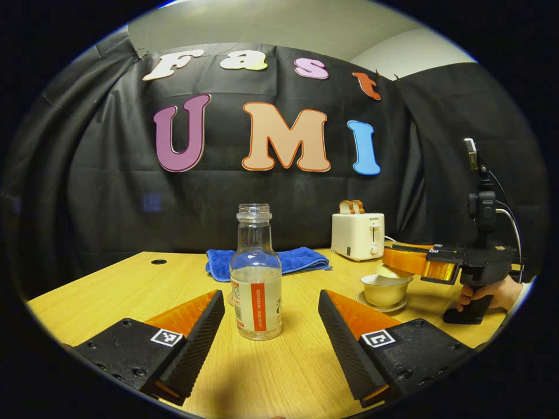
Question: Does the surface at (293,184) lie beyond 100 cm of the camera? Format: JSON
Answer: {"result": false}

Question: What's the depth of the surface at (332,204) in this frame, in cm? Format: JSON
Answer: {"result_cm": 69.8}

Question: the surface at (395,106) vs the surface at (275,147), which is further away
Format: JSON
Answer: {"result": "surface at (395,106)"}

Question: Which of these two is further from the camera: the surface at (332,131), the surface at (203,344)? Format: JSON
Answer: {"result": "surface at (332,131)"}

